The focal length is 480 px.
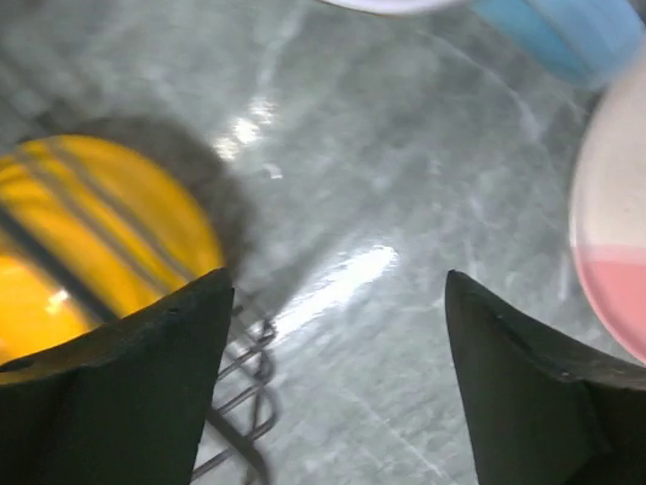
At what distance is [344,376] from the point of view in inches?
10.55

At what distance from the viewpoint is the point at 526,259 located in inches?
8.89

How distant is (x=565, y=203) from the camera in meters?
0.213

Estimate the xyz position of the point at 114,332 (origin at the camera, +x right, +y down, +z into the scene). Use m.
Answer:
(-0.042, 0.018, 0.098)

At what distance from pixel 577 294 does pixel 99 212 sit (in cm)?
22.0

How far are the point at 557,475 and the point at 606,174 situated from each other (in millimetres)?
168

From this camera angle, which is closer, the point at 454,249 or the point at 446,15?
the point at 446,15

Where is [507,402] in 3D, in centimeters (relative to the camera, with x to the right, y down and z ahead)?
(3.6, 3.1, 9.0)

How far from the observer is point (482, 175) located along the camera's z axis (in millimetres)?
214

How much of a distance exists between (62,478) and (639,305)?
237 millimetres

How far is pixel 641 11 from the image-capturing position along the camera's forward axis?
0.588 feet

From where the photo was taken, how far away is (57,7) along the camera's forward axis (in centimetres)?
21.6

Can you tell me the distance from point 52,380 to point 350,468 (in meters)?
0.259

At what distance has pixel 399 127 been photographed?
0.696 ft

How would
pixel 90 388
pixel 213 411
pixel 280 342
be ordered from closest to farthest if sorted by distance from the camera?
pixel 90 388, pixel 213 411, pixel 280 342

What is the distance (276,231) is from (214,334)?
0.349 feet

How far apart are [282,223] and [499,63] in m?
0.124

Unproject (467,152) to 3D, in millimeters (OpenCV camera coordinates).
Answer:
(66, -41, 211)

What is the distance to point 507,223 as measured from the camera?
0.221m

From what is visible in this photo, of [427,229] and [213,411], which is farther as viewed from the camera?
[427,229]

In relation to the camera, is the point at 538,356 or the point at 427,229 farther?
the point at 427,229

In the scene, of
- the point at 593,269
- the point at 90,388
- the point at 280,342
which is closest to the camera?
the point at 90,388

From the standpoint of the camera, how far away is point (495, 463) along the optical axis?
0.324 feet
